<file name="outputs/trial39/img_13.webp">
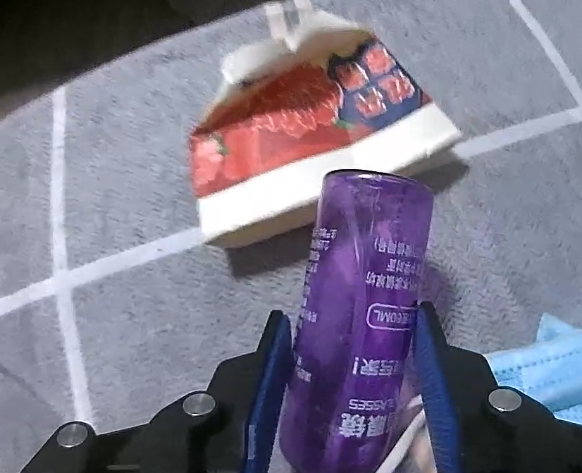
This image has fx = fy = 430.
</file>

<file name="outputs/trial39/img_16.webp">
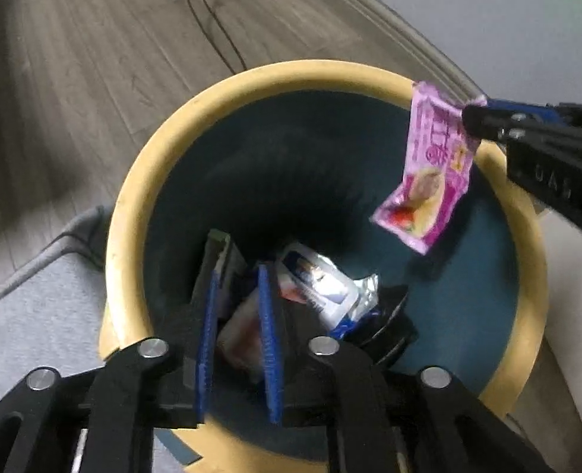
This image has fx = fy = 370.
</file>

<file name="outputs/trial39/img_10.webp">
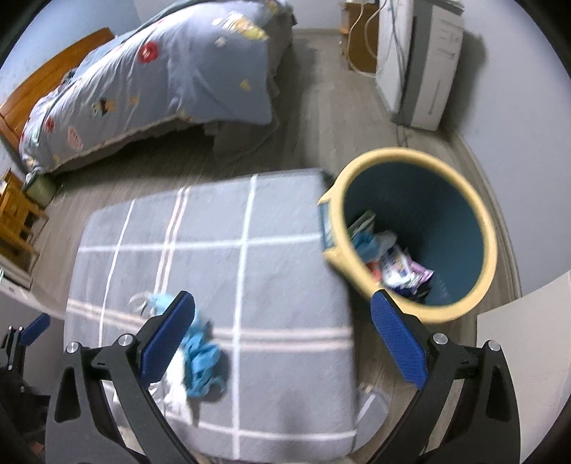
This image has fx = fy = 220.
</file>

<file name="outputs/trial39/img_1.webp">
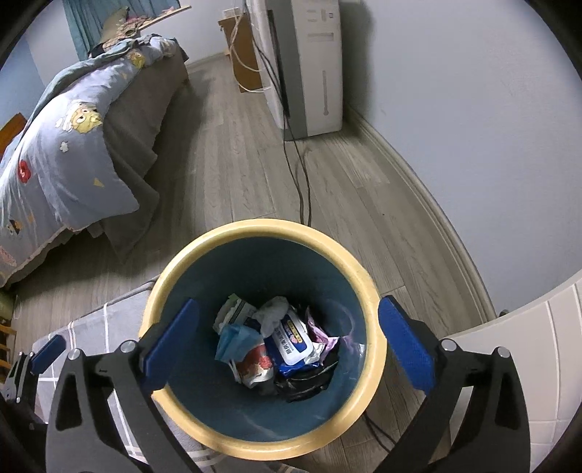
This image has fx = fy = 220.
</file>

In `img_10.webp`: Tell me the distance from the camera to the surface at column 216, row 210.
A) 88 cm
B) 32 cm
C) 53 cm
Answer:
B)
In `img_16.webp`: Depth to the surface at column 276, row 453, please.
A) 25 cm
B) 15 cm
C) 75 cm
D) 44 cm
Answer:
B)
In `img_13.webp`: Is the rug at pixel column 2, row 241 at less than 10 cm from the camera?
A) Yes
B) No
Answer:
B)
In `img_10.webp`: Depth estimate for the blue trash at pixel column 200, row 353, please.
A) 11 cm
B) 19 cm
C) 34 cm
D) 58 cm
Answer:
B)
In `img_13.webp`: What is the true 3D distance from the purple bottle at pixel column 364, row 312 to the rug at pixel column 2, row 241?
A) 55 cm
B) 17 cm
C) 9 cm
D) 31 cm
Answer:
B)
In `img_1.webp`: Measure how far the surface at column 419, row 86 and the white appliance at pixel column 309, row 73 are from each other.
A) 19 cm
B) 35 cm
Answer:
B)
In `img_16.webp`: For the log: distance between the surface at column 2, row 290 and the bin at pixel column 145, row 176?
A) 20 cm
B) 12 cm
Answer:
B)
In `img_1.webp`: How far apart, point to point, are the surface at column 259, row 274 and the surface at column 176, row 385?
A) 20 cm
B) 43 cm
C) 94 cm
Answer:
A)
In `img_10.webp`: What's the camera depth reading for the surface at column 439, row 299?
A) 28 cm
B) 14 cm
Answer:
A)
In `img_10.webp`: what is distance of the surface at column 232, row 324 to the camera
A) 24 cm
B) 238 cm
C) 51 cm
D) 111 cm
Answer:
A)
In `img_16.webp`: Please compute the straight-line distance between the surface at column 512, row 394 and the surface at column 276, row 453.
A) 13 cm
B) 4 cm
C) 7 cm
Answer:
A)
